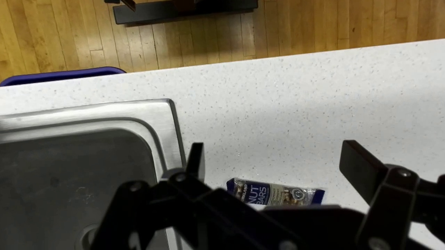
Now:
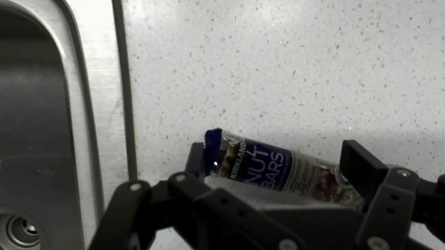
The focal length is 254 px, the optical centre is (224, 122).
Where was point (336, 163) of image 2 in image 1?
[294, 186]
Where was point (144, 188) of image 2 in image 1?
on the gripper
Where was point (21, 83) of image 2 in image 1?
[103, 149]
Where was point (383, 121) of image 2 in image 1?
[316, 163]
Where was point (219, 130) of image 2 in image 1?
[233, 179]
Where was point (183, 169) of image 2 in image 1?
hidden
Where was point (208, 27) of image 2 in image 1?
[222, 130]
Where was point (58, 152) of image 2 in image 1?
hidden
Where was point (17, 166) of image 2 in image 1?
[104, 198]
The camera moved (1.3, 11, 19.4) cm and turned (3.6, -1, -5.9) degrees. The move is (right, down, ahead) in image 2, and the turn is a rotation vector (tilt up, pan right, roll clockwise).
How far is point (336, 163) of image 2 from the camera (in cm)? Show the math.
In image 1: (294, 186)
Lens distortion: small
Corrected for the turn = (294, 186) rotated by (-3.6, 1, 5.9) degrees = (292, 211)
Parallax in y = 211 - 163 = 48 px
Pixels from centre = 211 - 122 = 89 px
Depth = (focal length × move down - pixels from centre × move ahead) / parallax = (254 × 11 - 89 × 19.4) / 48 = (2794 - 1726.6) / 48 = 1067.4 / 48 = 22.2 cm
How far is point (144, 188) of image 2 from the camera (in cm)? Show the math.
In image 1: it moves with the camera, so can't triangulate
Estimated depth ≈ 10.6 cm
